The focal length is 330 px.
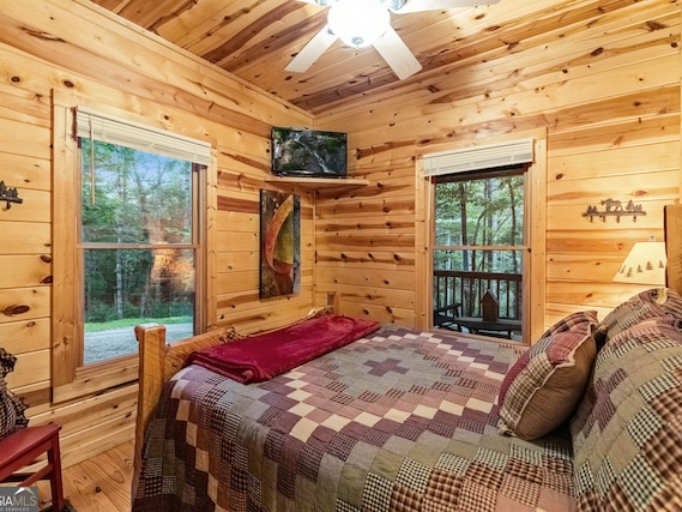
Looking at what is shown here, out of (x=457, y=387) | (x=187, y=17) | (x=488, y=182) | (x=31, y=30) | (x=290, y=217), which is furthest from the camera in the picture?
(x=290, y=217)

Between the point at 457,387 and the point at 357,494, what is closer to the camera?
the point at 357,494

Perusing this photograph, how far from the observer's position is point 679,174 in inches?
82.2

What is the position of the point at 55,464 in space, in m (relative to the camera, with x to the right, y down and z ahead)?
(-1.39, 1.02, 1.64)

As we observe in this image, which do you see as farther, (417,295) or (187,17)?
(417,295)

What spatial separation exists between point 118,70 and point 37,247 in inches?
49.0

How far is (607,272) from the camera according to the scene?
2.32 meters

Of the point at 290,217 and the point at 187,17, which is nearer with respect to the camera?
the point at 187,17

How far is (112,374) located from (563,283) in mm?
3268

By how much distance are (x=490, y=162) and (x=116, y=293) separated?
9.75 feet

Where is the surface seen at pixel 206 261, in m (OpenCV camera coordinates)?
(-1.10, 0.05, 2.73)

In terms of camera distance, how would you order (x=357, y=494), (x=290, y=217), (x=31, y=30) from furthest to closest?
(x=290, y=217)
(x=31, y=30)
(x=357, y=494)

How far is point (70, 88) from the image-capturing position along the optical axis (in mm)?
2009

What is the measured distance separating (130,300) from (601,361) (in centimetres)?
268

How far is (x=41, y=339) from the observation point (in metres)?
1.93

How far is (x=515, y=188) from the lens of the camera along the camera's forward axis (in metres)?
2.78

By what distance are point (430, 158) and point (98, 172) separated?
8.42 ft

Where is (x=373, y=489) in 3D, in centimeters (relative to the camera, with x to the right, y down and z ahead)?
(9, 67, 94)

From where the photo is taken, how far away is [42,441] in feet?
5.13

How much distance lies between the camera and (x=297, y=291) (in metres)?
3.60

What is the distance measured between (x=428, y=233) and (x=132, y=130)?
97.2 inches

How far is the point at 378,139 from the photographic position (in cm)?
337

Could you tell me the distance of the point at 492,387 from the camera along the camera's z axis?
4.87ft
